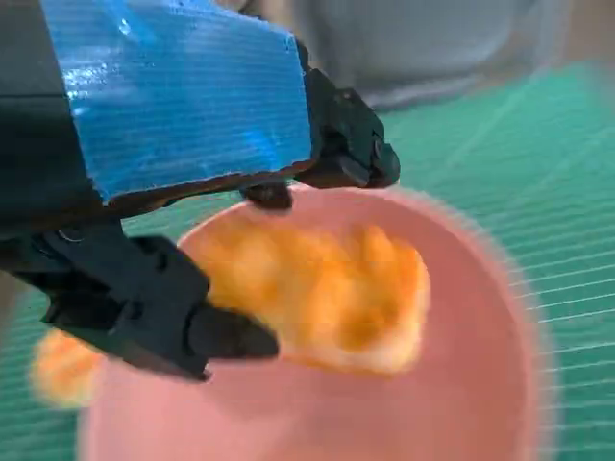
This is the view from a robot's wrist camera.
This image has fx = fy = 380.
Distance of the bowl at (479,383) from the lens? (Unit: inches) 6.7
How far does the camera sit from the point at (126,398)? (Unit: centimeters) 17.5
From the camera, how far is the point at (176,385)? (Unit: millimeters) 202
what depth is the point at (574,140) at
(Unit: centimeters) 31.9
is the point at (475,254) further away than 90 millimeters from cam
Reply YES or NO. YES
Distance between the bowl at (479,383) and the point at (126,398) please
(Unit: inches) 6.5
